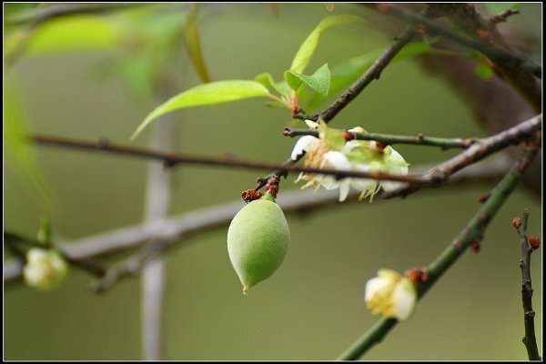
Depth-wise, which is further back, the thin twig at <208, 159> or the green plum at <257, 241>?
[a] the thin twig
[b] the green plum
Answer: b
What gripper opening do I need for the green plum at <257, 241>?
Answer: 1.8 cm
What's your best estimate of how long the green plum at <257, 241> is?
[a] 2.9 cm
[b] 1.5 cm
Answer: a
